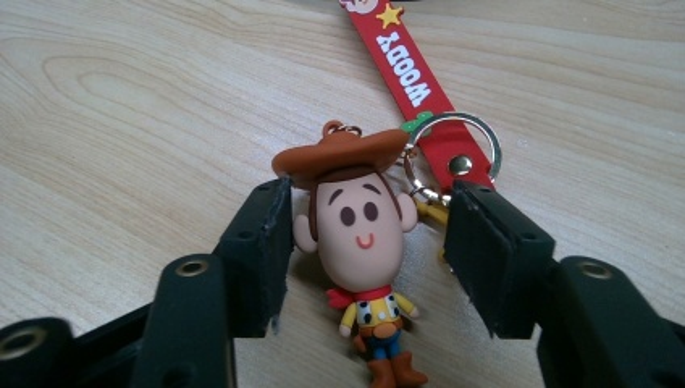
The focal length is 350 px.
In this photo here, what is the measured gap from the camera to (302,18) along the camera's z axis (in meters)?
0.161

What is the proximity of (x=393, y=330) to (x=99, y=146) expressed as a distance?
0.127 m

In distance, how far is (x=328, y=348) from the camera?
3.96 inches

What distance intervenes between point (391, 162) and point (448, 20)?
4.05 inches

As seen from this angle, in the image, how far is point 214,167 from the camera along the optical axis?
128mm

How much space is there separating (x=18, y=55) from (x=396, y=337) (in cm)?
19.8

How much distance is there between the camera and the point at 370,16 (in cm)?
14.3

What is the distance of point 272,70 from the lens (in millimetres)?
148

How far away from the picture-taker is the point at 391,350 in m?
0.085

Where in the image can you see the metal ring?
(456, 149)

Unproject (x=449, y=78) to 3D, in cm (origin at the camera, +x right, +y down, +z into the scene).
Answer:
(4.4, -4.7, 14.3)

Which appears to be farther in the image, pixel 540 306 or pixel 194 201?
pixel 194 201

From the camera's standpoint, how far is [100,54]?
6.12 inches

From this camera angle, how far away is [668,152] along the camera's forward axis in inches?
4.92

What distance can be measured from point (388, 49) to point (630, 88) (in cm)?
9.7

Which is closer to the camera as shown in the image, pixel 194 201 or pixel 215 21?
pixel 194 201

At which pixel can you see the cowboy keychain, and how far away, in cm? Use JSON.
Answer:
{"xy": [361, 235], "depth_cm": 9.2}

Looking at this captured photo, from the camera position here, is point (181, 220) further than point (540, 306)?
Yes

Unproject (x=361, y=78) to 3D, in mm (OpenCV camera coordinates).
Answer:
(8, -47, 144)

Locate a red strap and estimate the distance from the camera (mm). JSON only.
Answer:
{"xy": [404, 73], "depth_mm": 134}
